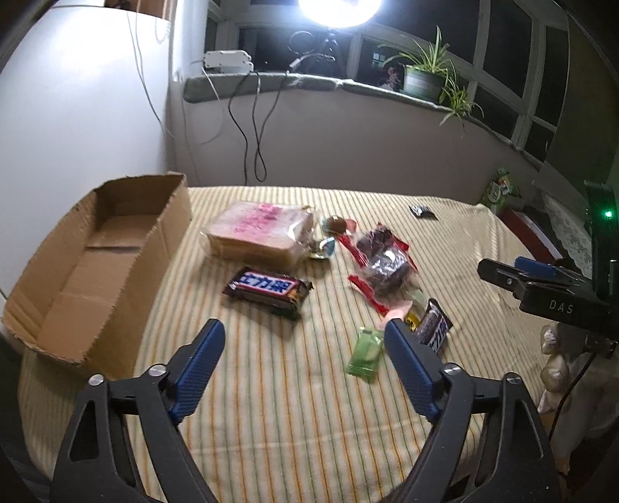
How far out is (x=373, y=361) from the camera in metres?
0.18

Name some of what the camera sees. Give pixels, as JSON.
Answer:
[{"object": "cardboard box", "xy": [96, 263]}]

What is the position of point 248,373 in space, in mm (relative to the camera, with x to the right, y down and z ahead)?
(-44, 91, 167)

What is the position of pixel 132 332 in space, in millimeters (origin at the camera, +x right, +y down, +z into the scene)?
(-141, 62, 150)

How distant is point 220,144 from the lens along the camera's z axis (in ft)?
1.98

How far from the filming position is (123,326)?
0.445 ft

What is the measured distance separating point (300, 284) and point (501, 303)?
0.28m

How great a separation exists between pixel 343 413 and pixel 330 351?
0.183 ft

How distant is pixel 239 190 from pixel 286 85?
0.37 m

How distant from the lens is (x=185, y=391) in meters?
0.07

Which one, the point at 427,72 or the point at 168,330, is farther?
the point at 427,72

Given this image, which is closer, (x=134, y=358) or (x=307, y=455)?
(x=307, y=455)

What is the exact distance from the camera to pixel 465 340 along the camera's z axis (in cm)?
20.1

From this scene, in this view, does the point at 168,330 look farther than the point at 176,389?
Yes

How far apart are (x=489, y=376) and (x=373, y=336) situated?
0.14m

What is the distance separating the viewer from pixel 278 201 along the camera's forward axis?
1.152 ft

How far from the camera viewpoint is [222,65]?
1.616 ft

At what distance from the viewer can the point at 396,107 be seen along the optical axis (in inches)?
22.21
